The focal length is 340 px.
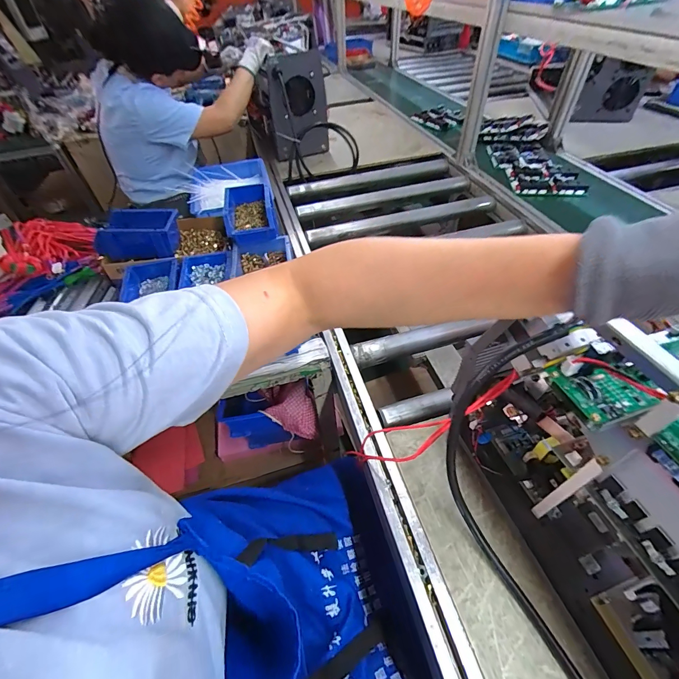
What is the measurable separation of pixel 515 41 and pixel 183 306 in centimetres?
271.8

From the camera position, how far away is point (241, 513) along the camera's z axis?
557mm

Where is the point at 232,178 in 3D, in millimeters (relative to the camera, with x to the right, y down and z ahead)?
(-315, -473, 1012)

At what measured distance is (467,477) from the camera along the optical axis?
490 mm

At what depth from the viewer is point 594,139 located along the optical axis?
1428 mm

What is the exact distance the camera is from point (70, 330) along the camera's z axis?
0.606ft

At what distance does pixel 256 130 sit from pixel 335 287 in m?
1.507

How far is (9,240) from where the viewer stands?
2.467 ft

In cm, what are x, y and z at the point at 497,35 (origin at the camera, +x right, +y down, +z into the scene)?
(42.4, -81.6, 92.6)

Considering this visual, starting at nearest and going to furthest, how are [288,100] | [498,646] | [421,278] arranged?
1. [421,278]
2. [498,646]
3. [288,100]

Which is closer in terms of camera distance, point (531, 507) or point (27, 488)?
point (27, 488)

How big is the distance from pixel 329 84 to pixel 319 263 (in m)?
2.318

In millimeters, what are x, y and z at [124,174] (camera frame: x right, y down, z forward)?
(-718, -550, 1149)

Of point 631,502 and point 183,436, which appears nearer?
point 631,502

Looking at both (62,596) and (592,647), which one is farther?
(592,647)

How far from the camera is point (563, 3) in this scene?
0.751 metres

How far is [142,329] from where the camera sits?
0.661ft

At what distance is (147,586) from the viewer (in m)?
0.199

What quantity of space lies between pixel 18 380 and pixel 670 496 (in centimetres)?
46.3

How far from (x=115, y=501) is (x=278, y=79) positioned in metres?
1.274

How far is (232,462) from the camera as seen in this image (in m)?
0.875

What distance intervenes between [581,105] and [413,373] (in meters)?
1.228

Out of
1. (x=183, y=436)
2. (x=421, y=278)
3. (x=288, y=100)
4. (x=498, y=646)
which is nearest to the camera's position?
(x=421, y=278)
